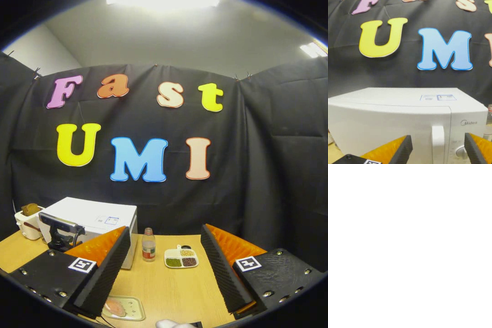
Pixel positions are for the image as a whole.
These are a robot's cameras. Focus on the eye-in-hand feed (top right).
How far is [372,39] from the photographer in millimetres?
691

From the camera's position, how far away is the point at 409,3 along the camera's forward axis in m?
0.706

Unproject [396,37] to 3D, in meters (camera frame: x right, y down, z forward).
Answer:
(-0.099, -0.321, 0.684)

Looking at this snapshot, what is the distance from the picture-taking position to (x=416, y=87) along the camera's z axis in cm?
67.2

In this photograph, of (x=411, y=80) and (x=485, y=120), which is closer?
(x=485, y=120)

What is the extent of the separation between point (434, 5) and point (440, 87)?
72.4 cm

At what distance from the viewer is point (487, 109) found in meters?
0.176

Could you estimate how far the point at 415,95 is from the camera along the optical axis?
325 mm

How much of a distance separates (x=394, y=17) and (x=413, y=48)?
1.066 feet

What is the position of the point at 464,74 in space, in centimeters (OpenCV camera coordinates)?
(34.2, -5.8, 65.2)

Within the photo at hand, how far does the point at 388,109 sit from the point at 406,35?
61.8 cm

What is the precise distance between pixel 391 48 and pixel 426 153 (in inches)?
25.70

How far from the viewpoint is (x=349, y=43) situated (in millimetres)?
694

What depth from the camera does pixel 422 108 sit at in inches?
8.31

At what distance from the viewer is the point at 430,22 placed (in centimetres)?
67.9

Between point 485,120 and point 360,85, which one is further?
point 360,85

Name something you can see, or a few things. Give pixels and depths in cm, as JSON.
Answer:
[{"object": "door handle", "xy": [437, 149], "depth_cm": 17.0}, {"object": "white microwave oven", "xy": [403, 126], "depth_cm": 20.1}]
